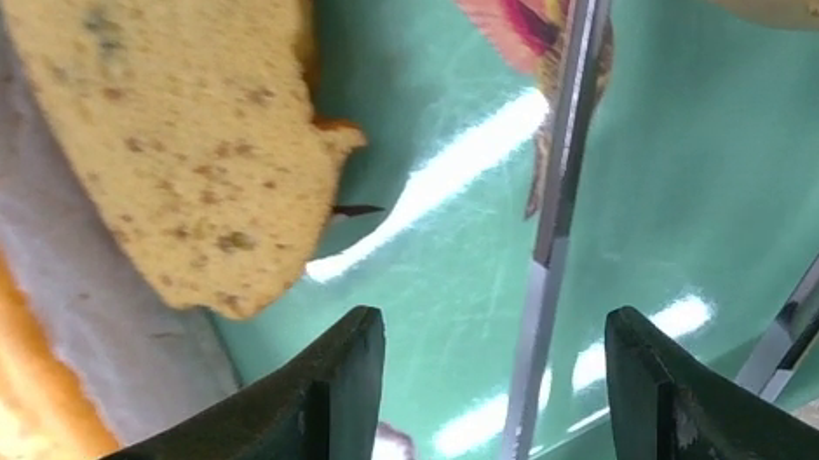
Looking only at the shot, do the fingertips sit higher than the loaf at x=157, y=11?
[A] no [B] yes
A
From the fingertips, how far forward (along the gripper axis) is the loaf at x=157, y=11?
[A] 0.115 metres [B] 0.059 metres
B
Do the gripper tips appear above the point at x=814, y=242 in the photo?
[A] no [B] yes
A
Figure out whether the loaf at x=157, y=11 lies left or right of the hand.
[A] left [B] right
A
